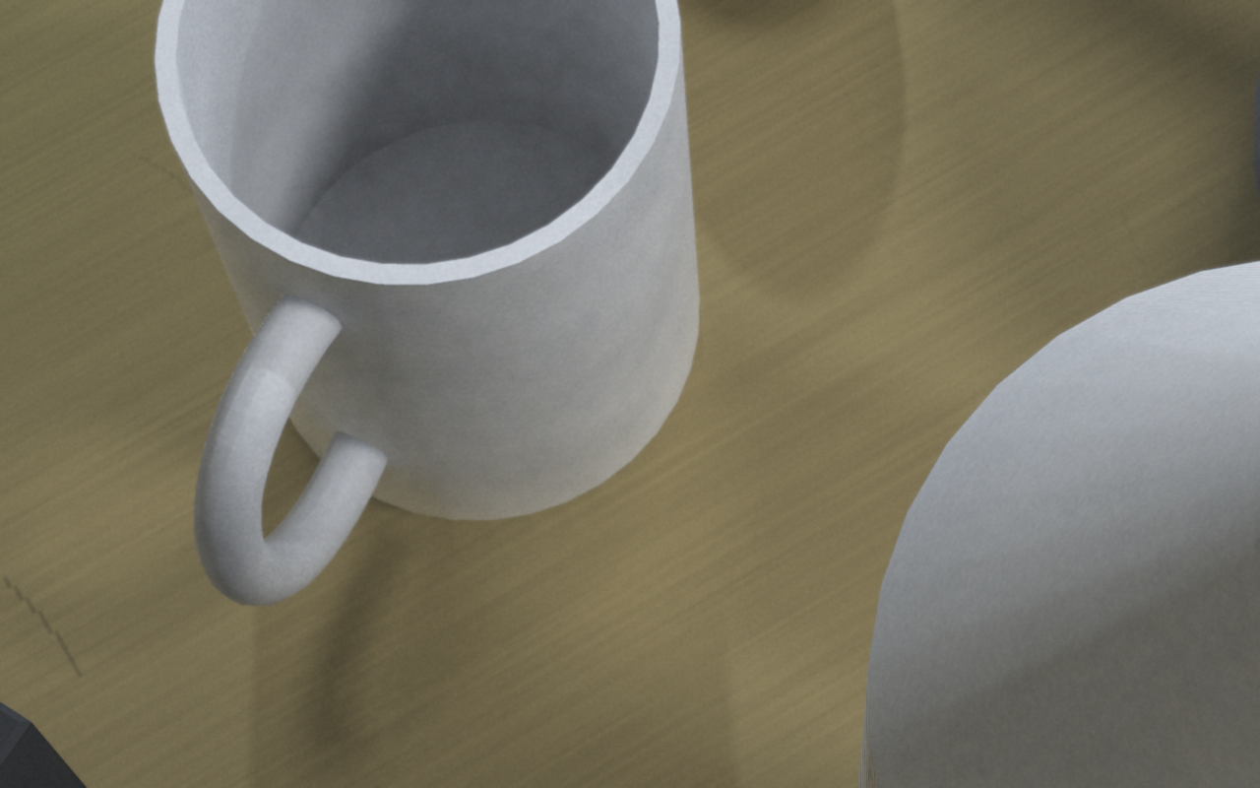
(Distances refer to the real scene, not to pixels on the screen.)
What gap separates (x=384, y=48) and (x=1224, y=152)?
14.8 cm

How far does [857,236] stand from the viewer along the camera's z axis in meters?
0.569

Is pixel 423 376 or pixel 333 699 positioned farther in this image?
pixel 333 699

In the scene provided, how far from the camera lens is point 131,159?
58.0cm

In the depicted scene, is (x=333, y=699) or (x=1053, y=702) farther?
(x=333, y=699)

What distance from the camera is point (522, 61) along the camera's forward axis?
0.551 metres

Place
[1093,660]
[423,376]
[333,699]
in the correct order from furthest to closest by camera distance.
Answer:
[333,699]
[423,376]
[1093,660]

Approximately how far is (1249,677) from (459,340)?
238 mm

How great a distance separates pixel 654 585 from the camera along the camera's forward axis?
54.8 cm

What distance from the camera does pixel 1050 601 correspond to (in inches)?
10.79

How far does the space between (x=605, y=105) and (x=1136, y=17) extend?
101 millimetres

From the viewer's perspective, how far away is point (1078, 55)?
0.579 meters

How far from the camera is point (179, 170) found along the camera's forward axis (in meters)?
0.579

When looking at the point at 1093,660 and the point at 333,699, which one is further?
the point at 333,699

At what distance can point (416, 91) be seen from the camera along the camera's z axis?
0.561 meters

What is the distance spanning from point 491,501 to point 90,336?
3.14 inches

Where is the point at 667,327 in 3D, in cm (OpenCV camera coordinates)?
(0.6, -1.1, 52.6)

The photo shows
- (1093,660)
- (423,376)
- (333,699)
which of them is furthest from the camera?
(333,699)

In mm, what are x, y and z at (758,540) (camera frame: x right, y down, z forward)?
(22, 25, 550)

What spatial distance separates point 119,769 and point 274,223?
3.73 inches

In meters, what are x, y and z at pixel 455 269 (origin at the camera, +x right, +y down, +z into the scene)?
(-0.024, -0.017, 0.456)

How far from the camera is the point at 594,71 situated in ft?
1.771

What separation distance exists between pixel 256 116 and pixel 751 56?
101 millimetres
